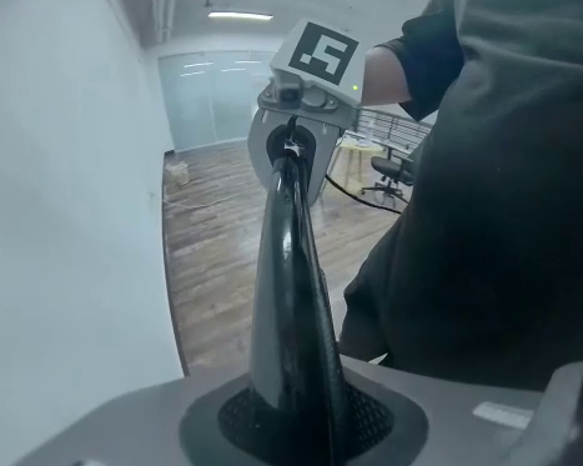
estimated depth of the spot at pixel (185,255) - 1.4 meters
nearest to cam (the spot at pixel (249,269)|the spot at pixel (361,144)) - the spot at pixel (249,269)
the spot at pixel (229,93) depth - 4.1 meters
